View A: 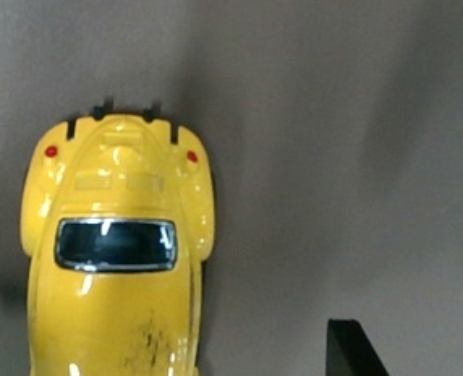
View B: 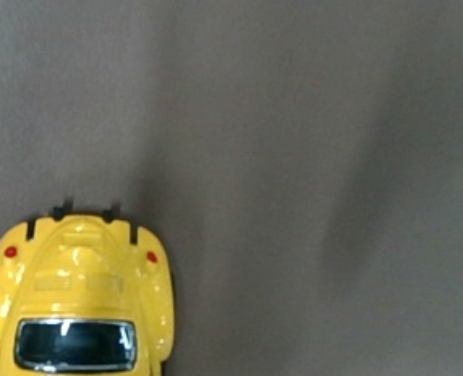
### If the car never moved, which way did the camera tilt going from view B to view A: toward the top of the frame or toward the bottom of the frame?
Toward the bottom of the frame

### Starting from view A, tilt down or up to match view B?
Up

